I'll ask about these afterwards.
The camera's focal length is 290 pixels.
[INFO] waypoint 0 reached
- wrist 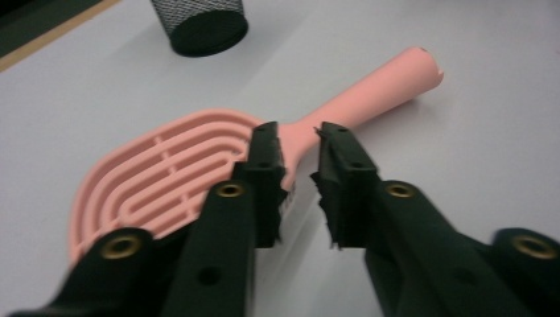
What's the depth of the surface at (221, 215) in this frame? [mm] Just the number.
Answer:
68
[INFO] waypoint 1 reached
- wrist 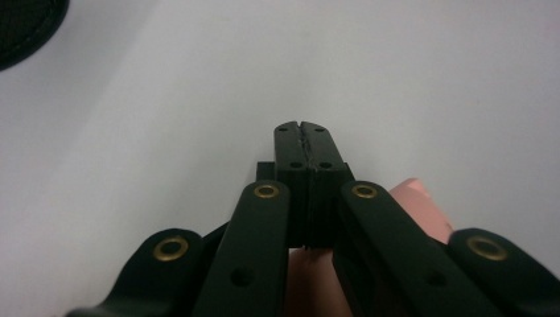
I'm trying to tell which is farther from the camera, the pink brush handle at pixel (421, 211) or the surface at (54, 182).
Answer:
surface at (54, 182)
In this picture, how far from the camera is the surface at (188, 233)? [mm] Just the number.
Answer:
64
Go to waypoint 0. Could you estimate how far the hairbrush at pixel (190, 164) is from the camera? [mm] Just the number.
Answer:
149
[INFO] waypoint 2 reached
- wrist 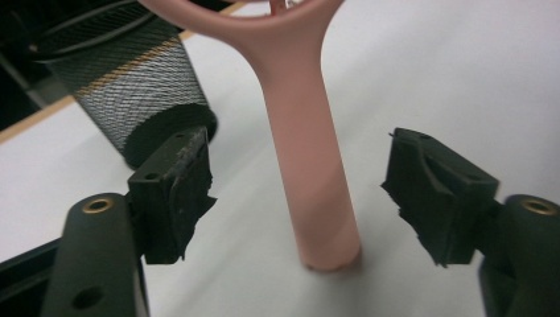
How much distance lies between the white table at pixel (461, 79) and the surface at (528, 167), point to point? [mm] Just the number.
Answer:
96
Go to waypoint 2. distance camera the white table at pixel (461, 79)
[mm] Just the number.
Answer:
225
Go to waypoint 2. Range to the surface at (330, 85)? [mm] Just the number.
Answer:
258
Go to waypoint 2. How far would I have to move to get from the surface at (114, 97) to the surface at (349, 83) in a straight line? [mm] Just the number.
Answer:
183
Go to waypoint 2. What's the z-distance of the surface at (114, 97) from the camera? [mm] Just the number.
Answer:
181
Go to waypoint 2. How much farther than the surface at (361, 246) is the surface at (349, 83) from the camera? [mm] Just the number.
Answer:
109
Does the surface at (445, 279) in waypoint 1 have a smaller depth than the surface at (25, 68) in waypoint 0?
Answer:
yes
